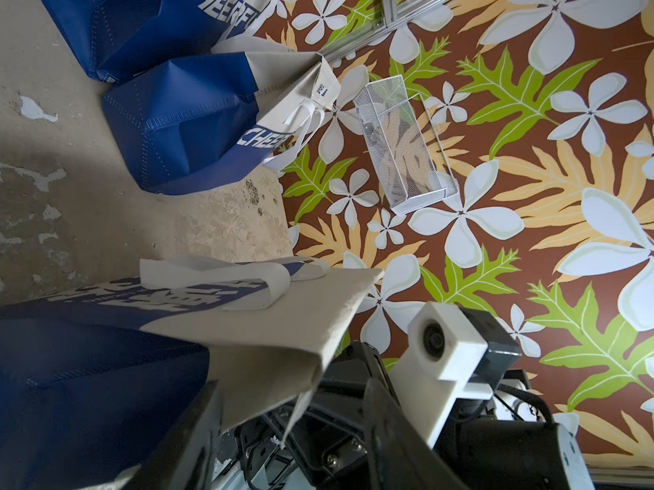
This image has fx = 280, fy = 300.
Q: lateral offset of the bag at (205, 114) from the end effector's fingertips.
4.1 in to the left.

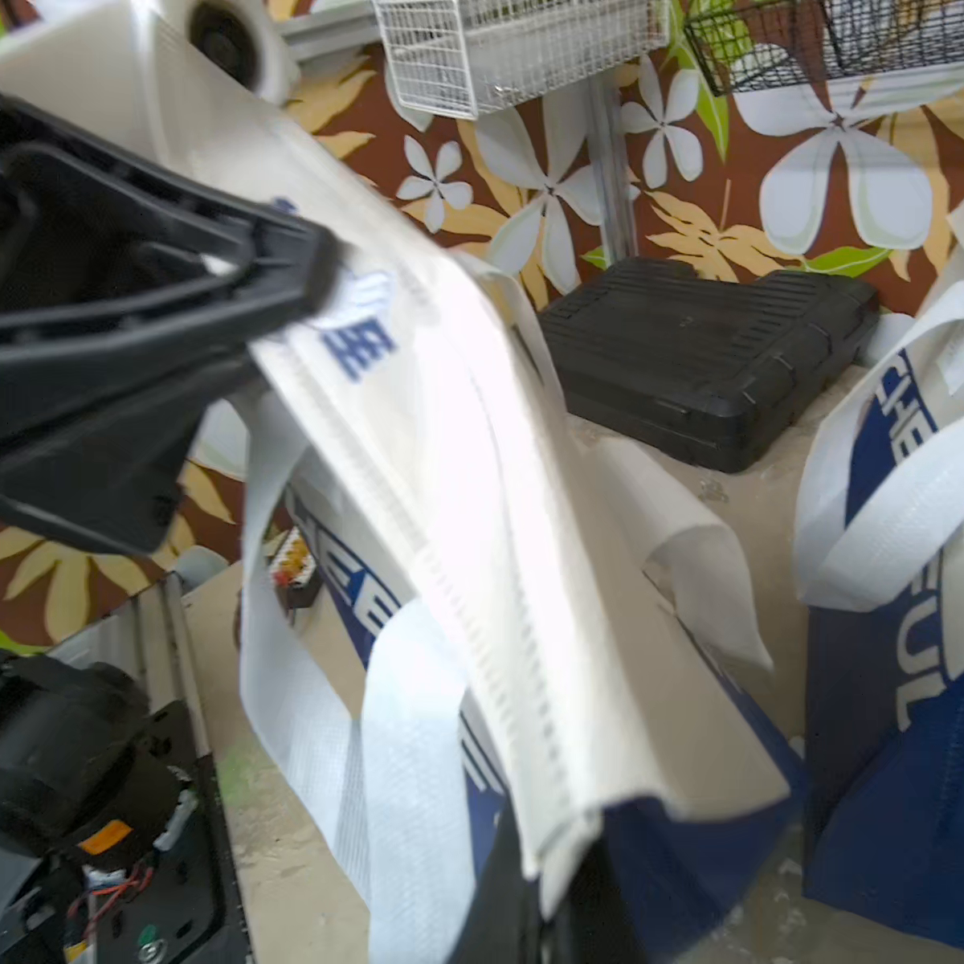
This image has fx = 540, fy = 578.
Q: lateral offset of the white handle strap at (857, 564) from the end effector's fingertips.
4.5 in to the right.

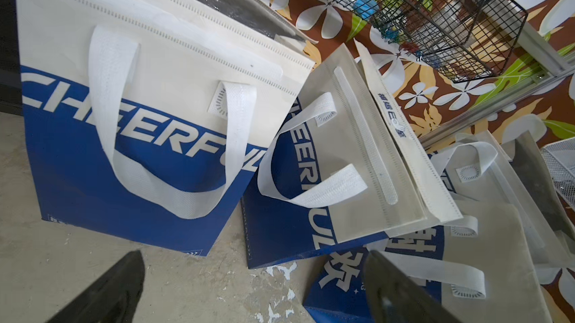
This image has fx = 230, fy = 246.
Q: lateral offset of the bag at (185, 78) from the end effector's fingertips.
2.0 in to the left.

